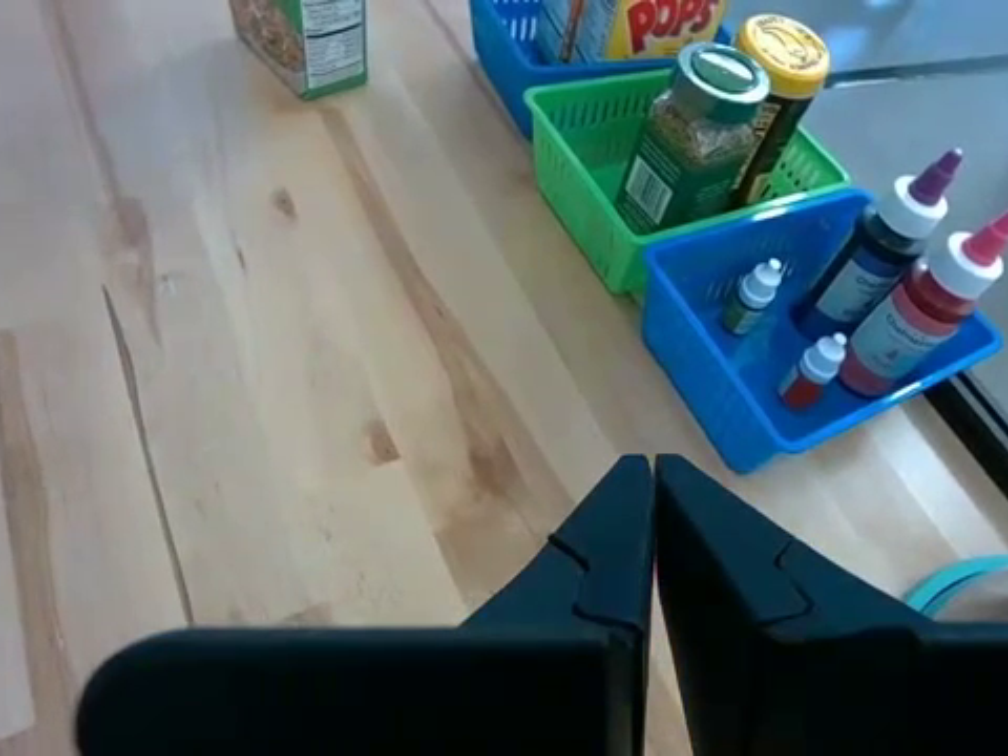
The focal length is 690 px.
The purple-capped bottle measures 3.1 centimetres across.
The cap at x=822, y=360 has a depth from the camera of 32.1 centimetres.
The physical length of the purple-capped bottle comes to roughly 11.2 centimetres.
